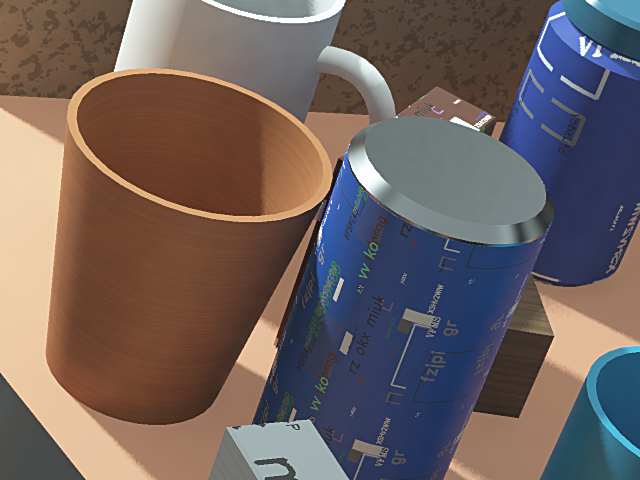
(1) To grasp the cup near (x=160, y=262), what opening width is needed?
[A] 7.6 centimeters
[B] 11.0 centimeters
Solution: A
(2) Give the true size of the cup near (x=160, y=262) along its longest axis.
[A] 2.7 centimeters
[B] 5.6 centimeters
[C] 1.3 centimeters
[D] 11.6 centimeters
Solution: D
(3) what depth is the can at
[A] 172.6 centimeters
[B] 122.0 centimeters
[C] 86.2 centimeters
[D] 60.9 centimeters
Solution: D
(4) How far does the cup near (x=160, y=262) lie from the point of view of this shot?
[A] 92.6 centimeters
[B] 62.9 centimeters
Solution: B
